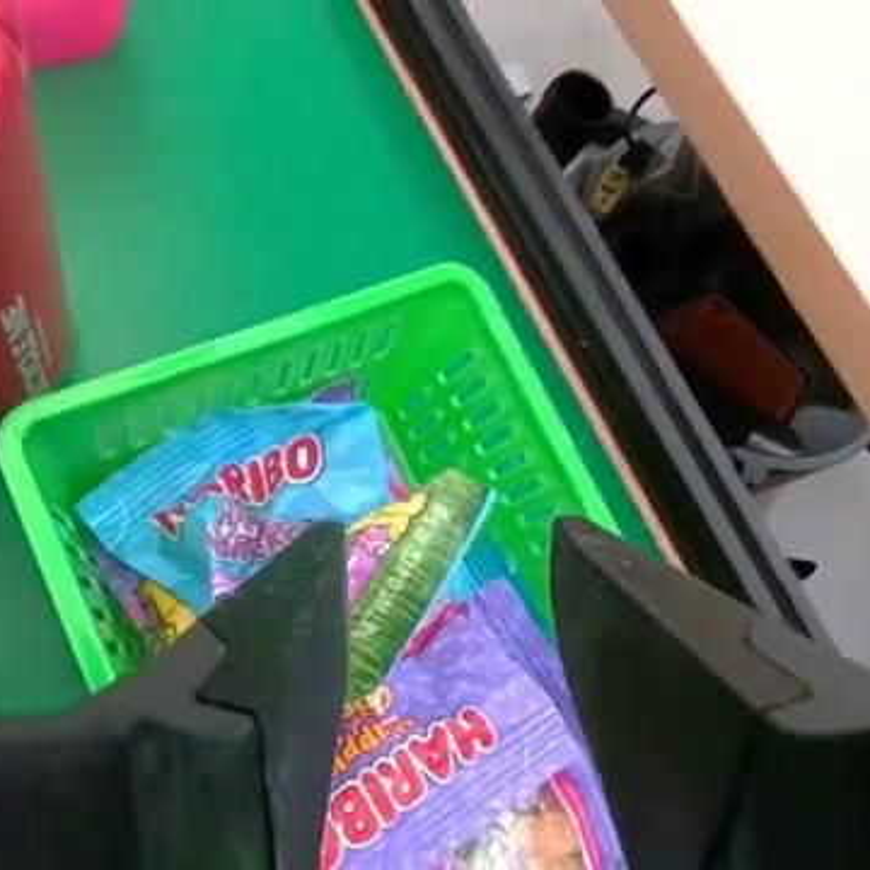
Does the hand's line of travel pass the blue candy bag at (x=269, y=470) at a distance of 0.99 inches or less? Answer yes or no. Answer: no
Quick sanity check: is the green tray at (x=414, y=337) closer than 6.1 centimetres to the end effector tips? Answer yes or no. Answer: no
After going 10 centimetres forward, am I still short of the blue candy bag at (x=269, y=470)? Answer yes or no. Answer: no
